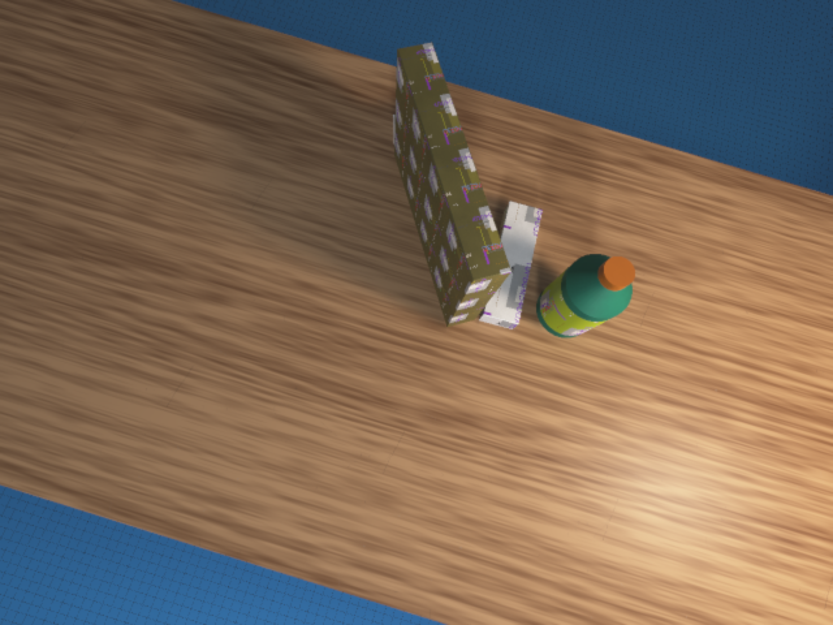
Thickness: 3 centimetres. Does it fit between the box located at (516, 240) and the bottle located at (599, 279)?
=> No
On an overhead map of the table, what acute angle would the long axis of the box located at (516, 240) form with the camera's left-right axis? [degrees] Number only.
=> 75
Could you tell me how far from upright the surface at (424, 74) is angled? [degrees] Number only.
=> 90
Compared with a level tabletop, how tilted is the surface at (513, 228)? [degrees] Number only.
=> 0
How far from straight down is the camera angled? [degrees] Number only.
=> 15
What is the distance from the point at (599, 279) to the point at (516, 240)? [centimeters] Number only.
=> 14
